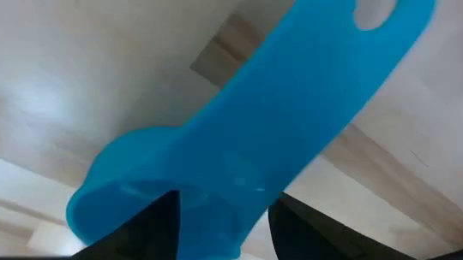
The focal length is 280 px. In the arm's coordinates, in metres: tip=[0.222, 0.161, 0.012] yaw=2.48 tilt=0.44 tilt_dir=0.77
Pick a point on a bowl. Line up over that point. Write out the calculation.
Bowl: pixel (205, 201)
Where the gripper would land: (227, 203)
Offset right in the picture ≈ -0.008 m
Offset up in the picture ≈ 0.002 m
Picture right, in the arm's axes = (cos(yaw), sin(yaw)) = (cos(2.48), sin(2.48)) = (-0.789, 0.614)
Picture up, in the arm's axes = (-sin(yaw), cos(yaw)) = (-0.614, -0.789)
Move = offset right * picture right + offset up * picture up = -0.008 * (-0.789, 0.614) + 0.002 * (-0.614, -0.789) = (0.005, -0.006) m
Target = tip + move = (0.222, 0.161) + (0.005, -0.006) = (0.227, 0.155) m
Length of the move = sqrt(0.005^2 + (-0.006)^2) = 0.008 m
Lined up already (within 0.02 m)? 0.008 < 0.02, so yes
